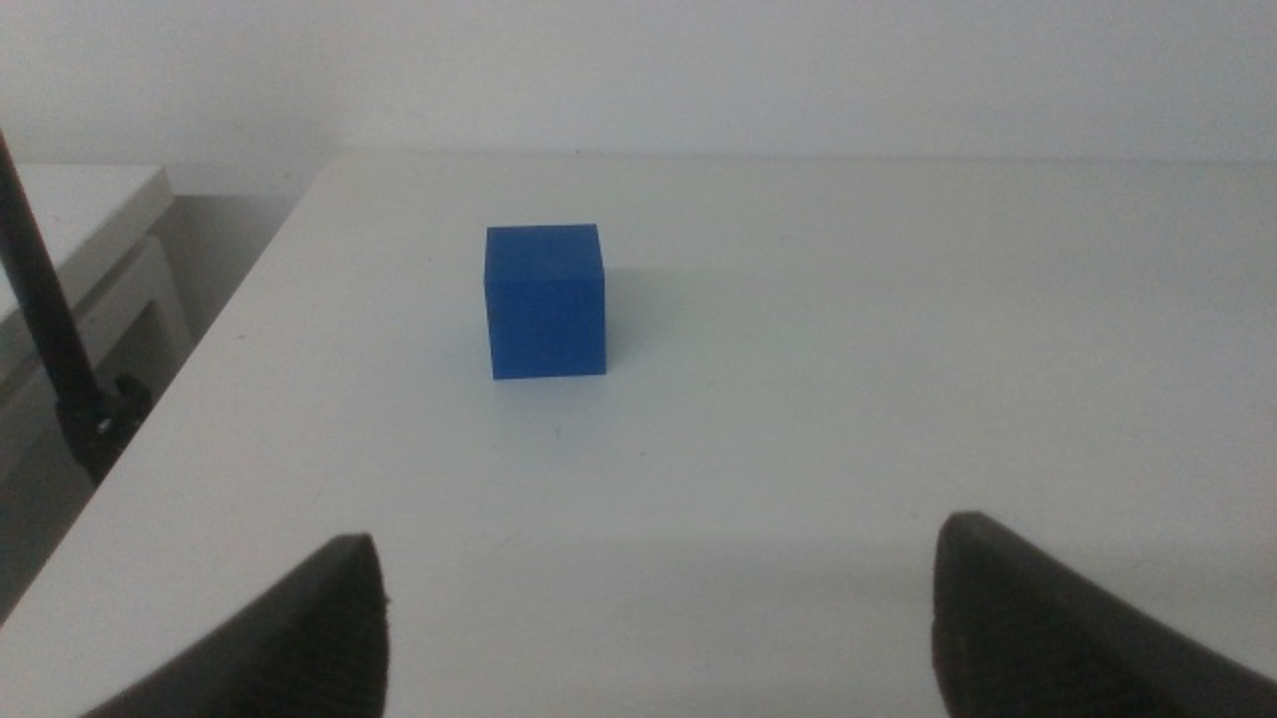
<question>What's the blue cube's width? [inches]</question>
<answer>1.9</answer>
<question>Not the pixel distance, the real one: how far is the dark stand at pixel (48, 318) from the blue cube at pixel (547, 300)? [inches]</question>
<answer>9.8</answer>
